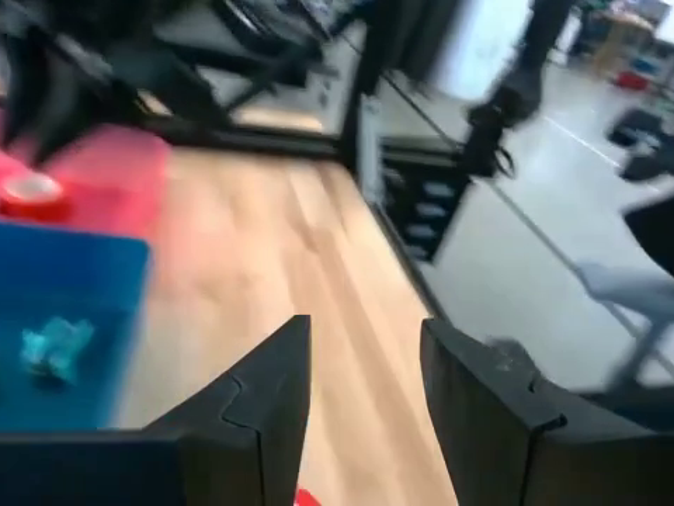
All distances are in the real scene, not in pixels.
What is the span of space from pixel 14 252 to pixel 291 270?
240 millimetres

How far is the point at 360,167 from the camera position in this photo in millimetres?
661

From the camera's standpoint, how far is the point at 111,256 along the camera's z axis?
35.3cm

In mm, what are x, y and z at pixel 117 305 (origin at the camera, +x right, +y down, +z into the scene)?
(-184, 44, 375)

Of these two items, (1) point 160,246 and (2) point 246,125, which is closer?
(1) point 160,246

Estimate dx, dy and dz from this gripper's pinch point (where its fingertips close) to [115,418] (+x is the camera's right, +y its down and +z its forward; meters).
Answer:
(-0.156, 0.091, 0.189)

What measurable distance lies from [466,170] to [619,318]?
1.798m

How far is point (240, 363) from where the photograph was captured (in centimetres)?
8.0

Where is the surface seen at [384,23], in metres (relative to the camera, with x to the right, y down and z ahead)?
(0.060, -0.296, 0.587)

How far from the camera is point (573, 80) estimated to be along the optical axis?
15.018ft

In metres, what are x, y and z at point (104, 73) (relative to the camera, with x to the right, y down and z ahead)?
(-0.139, -0.107, 0.267)

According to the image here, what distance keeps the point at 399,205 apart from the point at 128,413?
562 mm

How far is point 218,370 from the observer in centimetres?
35.2

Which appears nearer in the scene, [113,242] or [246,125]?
[113,242]

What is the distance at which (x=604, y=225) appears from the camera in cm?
291.8

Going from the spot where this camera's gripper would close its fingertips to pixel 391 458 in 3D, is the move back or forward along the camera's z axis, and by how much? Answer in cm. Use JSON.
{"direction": "forward", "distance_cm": 21.9}

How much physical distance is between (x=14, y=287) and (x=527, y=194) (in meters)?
3.087

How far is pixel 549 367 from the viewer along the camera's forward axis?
1.739 metres

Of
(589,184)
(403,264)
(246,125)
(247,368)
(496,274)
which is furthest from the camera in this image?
(589,184)

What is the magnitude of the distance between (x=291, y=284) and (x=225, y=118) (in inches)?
11.61

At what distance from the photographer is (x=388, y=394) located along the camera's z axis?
0.374 meters

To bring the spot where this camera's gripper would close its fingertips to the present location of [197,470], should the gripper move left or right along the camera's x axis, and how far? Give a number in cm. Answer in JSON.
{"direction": "left", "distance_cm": 2.0}

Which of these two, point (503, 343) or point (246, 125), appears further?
point (246, 125)

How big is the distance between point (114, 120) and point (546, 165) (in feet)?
12.368

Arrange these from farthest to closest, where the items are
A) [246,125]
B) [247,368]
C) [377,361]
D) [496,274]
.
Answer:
[496,274] → [246,125] → [377,361] → [247,368]

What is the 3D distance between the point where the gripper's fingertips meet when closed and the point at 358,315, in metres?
0.336

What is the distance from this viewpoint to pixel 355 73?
2.049ft
